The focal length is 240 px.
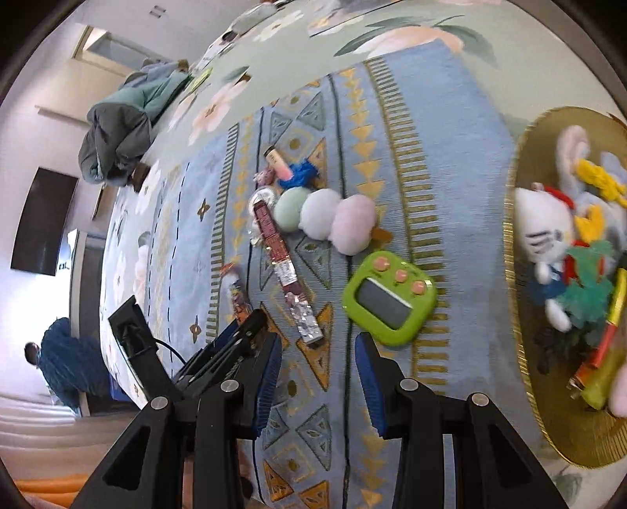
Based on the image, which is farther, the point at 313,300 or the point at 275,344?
the point at 313,300

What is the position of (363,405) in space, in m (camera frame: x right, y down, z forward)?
(0.043, 0.111, 0.184)

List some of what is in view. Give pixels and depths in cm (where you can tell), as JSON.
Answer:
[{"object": "red bar", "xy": [286, 273], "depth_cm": 22.0}, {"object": "gold tray", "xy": [521, 376]}, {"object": "green timer", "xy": [388, 302], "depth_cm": 17.9}, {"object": "person", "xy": [58, 360]}]

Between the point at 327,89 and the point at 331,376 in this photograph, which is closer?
the point at 331,376

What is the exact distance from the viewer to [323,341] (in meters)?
0.21

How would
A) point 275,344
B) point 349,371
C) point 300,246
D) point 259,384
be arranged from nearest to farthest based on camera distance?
point 259,384 < point 275,344 < point 349,371 < point 300,246

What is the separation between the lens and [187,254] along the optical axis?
340 mm

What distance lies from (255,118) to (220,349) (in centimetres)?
33.4

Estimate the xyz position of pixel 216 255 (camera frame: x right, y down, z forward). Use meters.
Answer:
(-0.129, -0.027, 0.302)

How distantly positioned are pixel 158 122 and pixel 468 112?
1.00 metres

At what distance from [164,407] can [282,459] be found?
0.22 meters

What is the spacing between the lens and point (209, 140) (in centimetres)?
37.1

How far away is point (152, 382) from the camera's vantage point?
133 millimetres

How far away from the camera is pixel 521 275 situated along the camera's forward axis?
0.300 ft

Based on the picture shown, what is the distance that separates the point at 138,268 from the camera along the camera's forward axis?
458 millimetres

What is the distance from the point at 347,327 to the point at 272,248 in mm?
100

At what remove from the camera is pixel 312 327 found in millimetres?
208

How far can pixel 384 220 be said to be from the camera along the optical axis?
0.20 metres
